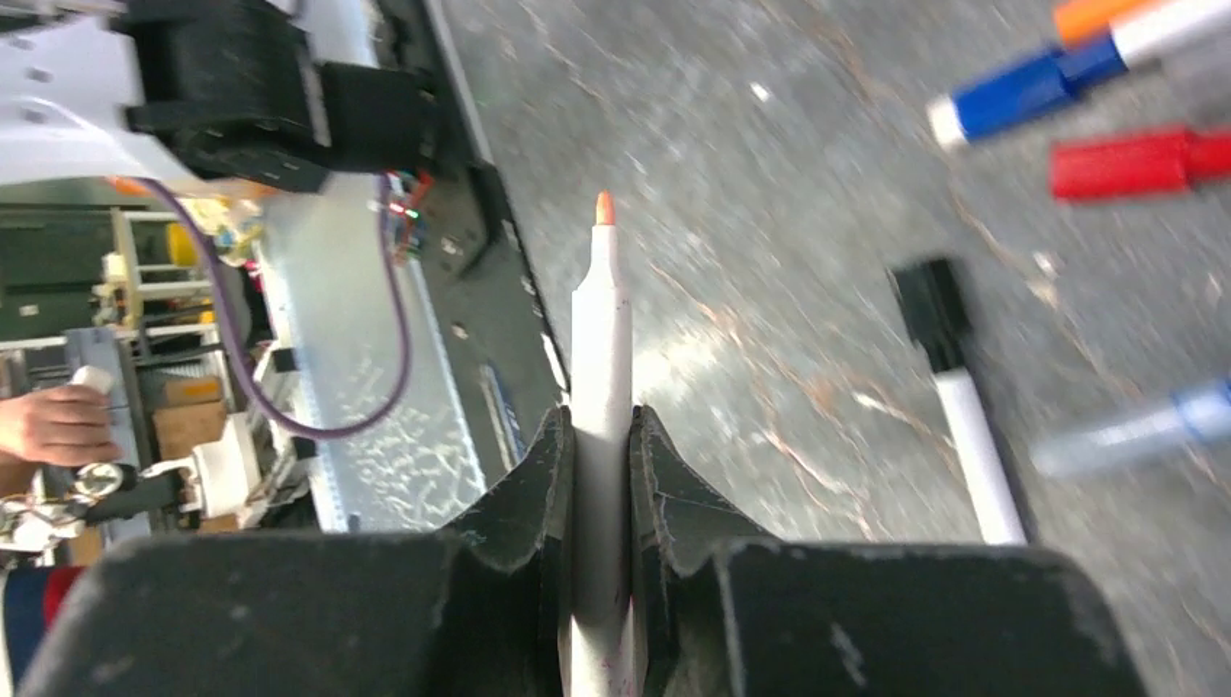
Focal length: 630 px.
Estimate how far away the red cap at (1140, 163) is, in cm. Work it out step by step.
True span ≈ 1.3 cm
Edges: (1138, 134), (1144, 193)
Span in pixels = √((1144 - 1138)² + (193 - 134)²) = 59 px
Distance = focal length × true span / span in pixels = 630 × 1.3 / 59 = 13.9 cm
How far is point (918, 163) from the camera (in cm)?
18.0
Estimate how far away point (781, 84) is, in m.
0.210
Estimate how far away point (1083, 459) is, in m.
0.158
